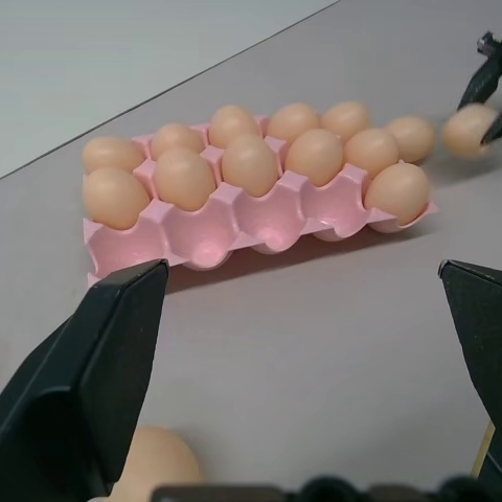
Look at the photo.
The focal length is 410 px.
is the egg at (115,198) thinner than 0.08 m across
yep
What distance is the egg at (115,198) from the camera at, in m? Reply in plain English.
It's 0.255 m away.
